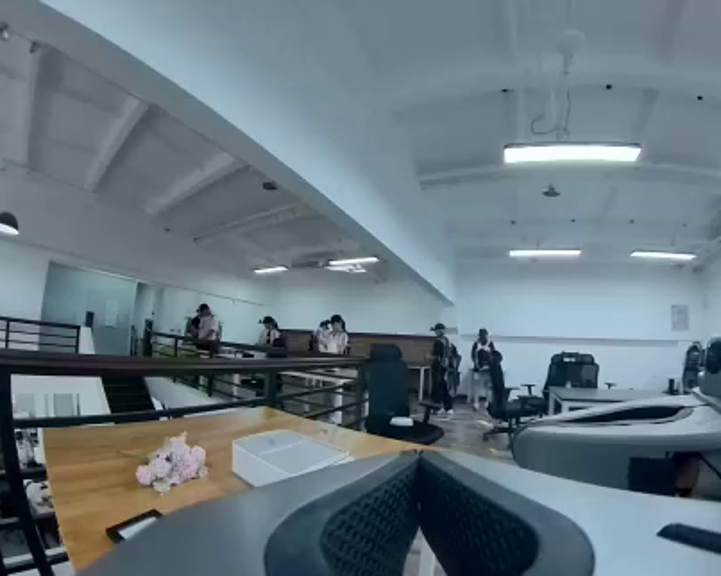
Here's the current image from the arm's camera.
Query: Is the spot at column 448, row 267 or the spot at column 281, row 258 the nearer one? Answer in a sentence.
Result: Comparing how far the spot at column 448, row 267 and the spot at column 281, row 258 are from the camera, the nearer is the spot at column 448, row 267.
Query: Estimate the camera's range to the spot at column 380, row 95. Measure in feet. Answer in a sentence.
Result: The camera is separated from the spot at column 380, row 95 by 8.6 ft.
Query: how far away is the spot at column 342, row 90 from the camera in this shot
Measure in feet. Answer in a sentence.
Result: The camera is separated from the spot at column 342, row 90 by 7.3 ft.
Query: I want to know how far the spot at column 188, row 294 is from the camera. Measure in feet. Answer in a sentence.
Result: The distance from the camera to the spot at column 188, row 294 comes out to 19.1 ft.
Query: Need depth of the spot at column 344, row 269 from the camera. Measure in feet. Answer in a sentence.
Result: The spot at column 344, row 269 sits 22.2 ft from the camera.
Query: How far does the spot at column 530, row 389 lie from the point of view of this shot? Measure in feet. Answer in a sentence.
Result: The depth of the spot at column 530, row 389 is 12.0 ft.
